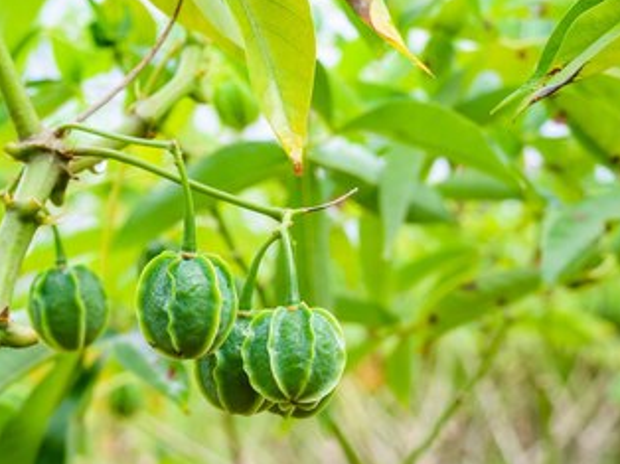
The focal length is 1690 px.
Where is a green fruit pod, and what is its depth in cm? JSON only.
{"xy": [186, 303], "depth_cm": 24.1}
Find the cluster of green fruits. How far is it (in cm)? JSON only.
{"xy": [239, 338], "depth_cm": 24.9}
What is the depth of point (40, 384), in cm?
31.7
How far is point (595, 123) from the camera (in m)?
0.32
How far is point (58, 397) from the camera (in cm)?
32.0
